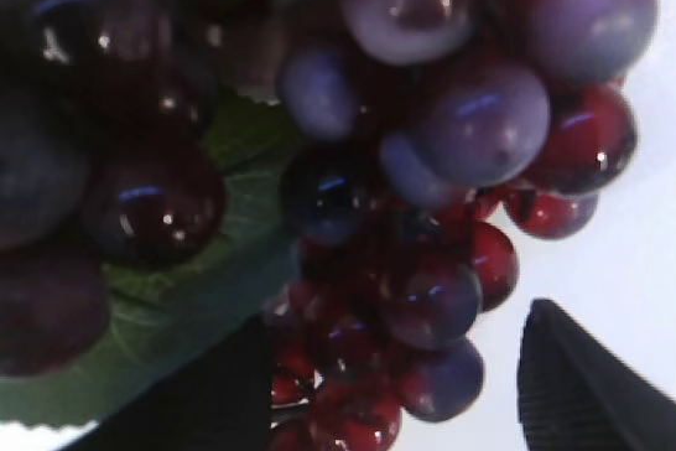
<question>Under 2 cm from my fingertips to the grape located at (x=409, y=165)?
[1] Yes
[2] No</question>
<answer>[2]</answer>
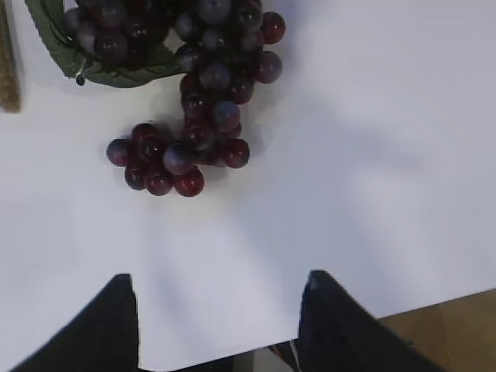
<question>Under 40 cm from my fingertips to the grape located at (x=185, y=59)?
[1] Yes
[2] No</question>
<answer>[1]</answer>
